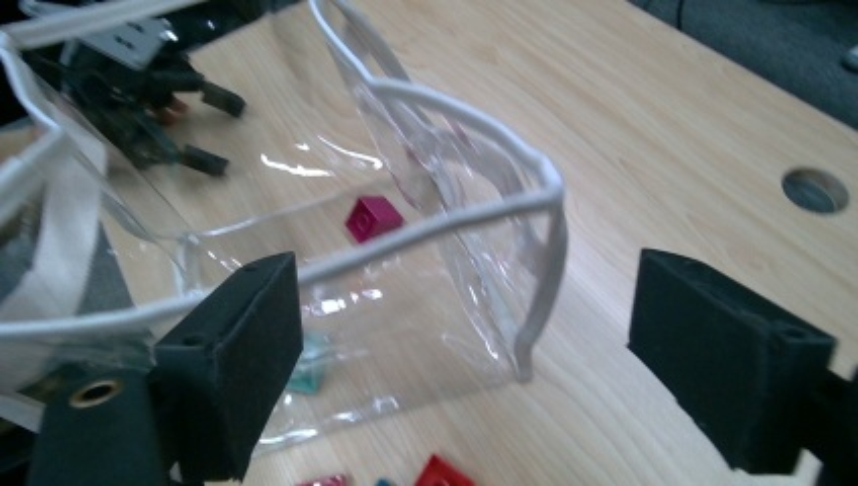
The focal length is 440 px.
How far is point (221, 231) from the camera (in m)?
0.392
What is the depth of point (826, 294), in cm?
32.4
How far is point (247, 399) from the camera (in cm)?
7.2
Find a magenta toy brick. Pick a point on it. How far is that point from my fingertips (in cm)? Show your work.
Where the fingertips would meet: pixel (463, 268), depth ≈ 11.2 cm
Magenta toy brick: pixel (373, 219), depth ≈ 36.1 cm
Ahead = object depth - fingertip depth = 36.1 - 11.2 = 24.9 cm
Right of the fingertips ≈ -5.4 cm
Down from the fingertips ≈ -2.6 cm
Straight-line distance = √(ahead² + right² + down²) = √(24.9² + (-5.4)² + (-2.6)²) = 25.6 cm
